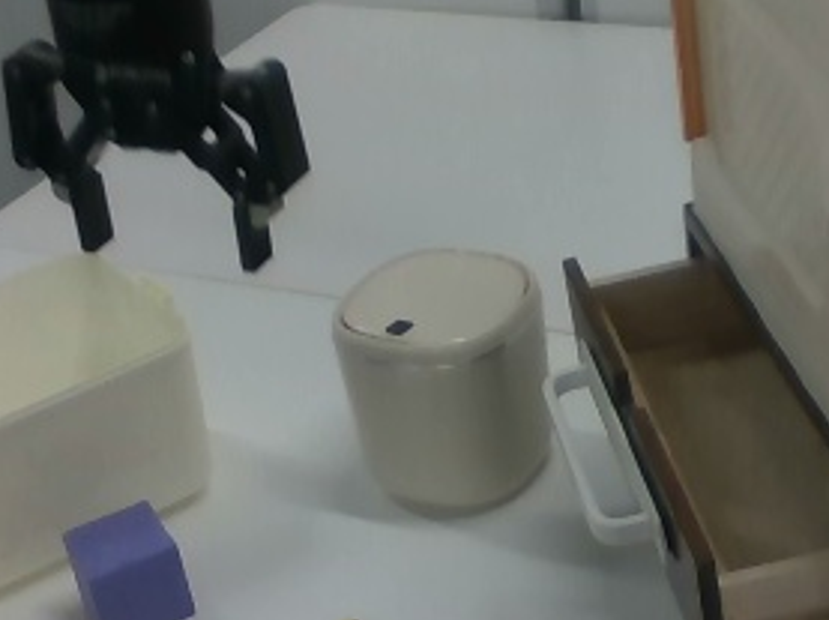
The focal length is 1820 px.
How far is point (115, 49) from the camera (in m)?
0.826
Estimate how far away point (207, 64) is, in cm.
85.4
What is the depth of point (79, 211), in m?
0.916
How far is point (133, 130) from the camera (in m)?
0.877
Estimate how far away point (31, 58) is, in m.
0.886
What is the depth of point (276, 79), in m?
0.855
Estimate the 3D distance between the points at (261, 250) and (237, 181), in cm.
3.9
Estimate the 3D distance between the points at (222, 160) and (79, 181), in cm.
9.0
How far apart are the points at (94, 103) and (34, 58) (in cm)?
4.7
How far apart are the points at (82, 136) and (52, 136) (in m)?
0.045
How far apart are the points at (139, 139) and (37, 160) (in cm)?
6.3
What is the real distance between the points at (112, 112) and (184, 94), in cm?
3.8
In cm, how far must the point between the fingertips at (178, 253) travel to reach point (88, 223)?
4.8
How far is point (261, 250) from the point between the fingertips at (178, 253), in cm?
5.5
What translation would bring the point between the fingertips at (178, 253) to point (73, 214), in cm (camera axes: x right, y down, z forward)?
-5.3, -2.0, 0.1
